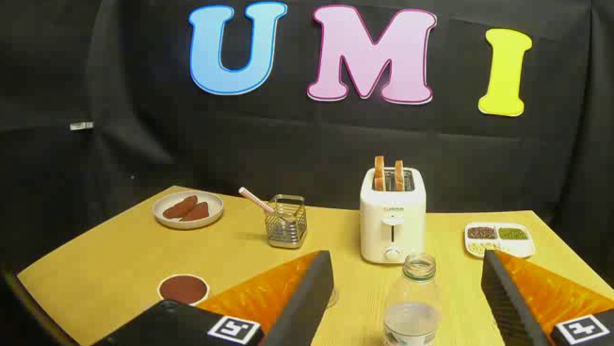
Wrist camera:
closest between pixel (342,123) and pixel (377,240)	Pixel (377,240).
distance to pixel (594,152) minus distance to pixel (283,289)	53 cm.
pixel (327,22) depth value	75 cm.
distance between pixel (377,240) and pixel (594,152)	80 cm.
depth reading for pixel (384,255)	54 cm.
pixel (341,147) distance from lens	84 cm.
